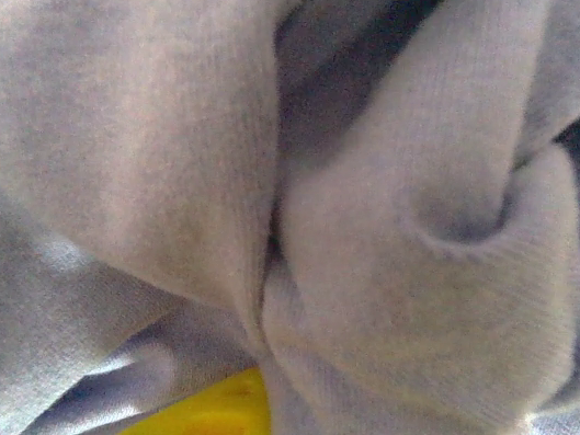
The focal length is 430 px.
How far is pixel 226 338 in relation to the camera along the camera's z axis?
3.32 inches

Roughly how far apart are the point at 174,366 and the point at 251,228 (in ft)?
0.132

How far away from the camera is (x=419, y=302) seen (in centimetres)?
5.1

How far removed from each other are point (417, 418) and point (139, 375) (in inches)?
2.32

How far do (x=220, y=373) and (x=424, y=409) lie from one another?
44 mm

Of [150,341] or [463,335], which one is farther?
[150,341]

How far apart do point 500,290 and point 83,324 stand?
7.4cm

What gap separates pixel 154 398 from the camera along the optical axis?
8.6cm

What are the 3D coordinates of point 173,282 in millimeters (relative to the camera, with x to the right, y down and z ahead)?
(-20, 11, 72)

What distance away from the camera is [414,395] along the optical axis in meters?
0.054

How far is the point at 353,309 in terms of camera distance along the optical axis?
0.178 feet

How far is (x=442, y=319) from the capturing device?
0.051m

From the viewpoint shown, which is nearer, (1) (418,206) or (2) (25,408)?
(1) (418,206)

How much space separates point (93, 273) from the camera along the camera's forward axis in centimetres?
8.4

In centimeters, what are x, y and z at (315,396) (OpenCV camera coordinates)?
(0.3, 2.4, 5.7)

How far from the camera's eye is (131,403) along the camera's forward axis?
0.088 meters

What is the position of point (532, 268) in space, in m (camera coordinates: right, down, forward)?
(0.028, 0.006, 0.050)

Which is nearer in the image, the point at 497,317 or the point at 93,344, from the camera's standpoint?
the point at 497,317

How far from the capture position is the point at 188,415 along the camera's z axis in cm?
6.9

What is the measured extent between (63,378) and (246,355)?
0.037 meters
